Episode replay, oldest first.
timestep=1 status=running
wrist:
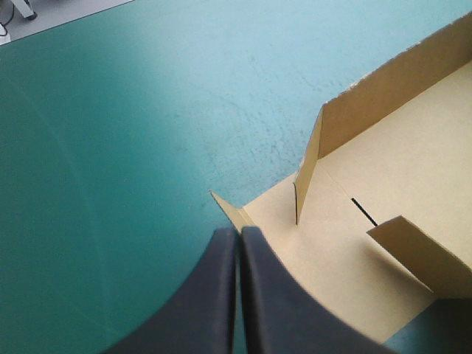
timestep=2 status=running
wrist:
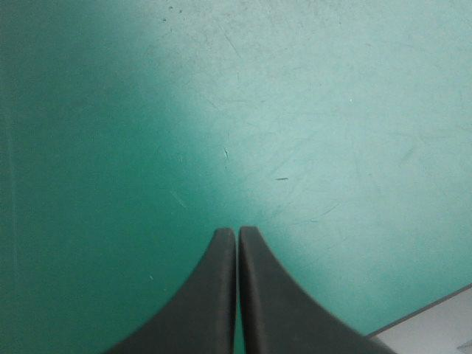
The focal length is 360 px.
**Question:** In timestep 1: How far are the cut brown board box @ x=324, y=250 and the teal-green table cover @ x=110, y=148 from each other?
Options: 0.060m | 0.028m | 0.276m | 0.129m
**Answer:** 0.276m

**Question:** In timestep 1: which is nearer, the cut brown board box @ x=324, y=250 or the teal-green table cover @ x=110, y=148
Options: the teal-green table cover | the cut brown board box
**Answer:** the cut brown board box

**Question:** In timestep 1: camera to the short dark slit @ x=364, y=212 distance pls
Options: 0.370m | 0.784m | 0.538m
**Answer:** 0.370m

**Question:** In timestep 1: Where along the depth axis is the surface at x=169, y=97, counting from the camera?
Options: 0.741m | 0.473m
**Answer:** 0.473m

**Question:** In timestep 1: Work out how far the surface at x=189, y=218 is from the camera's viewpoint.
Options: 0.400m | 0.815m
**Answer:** 0.400m

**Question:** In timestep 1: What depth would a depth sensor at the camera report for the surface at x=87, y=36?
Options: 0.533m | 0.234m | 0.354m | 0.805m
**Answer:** 0.533m

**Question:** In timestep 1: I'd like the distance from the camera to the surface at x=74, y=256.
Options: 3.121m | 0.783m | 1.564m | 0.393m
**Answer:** 0.393m

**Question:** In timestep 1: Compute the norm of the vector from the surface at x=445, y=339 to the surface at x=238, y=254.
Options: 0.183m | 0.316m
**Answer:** 0.316m

